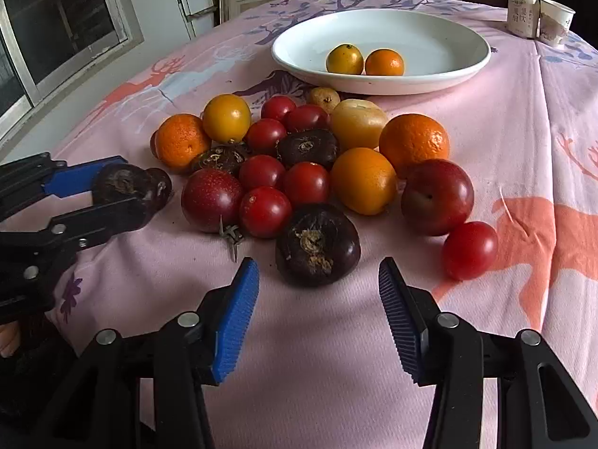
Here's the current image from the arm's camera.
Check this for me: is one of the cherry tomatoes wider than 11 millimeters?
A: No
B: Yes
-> B: Yes
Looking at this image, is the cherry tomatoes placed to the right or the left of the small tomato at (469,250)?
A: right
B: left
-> B: left
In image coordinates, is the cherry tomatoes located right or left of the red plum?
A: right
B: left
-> B: left
